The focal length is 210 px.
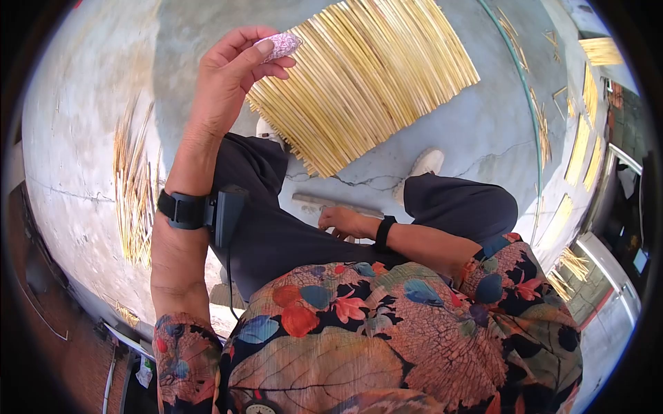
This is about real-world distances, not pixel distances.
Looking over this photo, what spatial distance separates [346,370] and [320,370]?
20mm

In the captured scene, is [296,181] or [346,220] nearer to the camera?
[346,220]

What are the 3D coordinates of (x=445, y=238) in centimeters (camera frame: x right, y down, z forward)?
(18.0, 5.2, 29.9)

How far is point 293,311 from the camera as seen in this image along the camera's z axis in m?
0.175

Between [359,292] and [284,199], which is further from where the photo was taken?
[284,199]

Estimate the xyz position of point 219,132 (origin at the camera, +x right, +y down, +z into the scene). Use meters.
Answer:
(-0.114, -0.073, 0.185)

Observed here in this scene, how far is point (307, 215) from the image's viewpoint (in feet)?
2.475

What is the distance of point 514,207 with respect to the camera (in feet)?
1.026

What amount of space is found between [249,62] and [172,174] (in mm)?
132

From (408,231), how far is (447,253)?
8.2 cm

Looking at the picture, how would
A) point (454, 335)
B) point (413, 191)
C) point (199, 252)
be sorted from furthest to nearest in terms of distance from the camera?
point (413, 191), point (199, 252), point (454, 335)

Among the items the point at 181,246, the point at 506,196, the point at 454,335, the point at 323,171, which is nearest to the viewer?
the point at 454,335

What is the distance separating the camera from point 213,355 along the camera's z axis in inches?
5.62

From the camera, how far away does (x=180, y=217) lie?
17.5 cm

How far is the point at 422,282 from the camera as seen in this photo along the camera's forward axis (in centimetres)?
18.5

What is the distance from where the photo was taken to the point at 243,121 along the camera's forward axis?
57.9 centimetres

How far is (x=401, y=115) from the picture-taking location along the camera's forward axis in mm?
573

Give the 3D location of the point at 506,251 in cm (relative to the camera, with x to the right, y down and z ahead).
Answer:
(18.7, 5.0, 16.7)

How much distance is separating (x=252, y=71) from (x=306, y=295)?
0.245 metres

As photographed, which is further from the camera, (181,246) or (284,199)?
(284,199)

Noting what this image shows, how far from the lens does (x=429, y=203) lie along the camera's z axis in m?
0.507

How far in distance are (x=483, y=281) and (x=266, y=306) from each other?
0.224m

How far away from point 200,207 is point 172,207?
3.3cm
